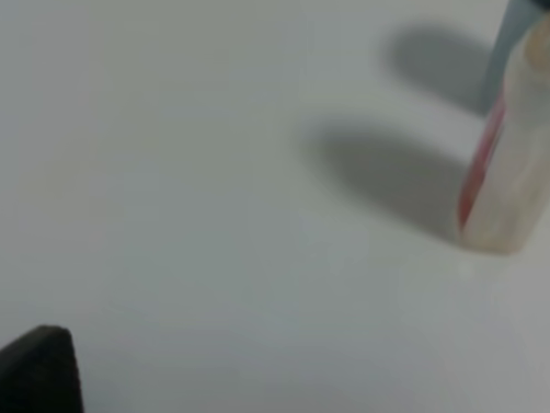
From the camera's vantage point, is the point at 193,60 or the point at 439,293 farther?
the point at 193,60

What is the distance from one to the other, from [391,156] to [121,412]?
0.233 metres

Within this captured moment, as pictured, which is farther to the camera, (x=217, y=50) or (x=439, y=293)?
(x=217, y=50)

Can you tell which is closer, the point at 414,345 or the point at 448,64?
the point at 414,345

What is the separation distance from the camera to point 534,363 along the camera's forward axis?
0.359 meters

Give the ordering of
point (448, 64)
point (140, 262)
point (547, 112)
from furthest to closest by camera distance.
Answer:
1. point (448, 64)
2. point (140, 262)
3. point (547, 112)

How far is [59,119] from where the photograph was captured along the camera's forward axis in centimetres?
46.3

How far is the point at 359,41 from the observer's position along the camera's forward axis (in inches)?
20.08

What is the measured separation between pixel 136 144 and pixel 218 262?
110 mm

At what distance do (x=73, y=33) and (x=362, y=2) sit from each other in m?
0.224

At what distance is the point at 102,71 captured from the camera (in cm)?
49.0

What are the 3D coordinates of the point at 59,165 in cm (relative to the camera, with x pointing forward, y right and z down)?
(44.1, -13.9, -2.6)

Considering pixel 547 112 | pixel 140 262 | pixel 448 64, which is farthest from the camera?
pixel 448 64

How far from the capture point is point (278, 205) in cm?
42.2

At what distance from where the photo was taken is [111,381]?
354 millimetres

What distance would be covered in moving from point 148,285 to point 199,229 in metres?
0.047

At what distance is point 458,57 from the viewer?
50.1 centimetres

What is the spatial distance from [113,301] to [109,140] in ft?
0.402

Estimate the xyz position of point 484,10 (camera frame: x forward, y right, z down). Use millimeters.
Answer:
(531, 168, -157)

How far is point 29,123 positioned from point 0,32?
0.323 feet

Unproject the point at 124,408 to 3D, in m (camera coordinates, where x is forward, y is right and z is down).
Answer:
(0.345, -0.077, 0.103)

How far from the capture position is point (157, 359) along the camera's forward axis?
361 millimetres

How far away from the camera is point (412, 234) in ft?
1.343
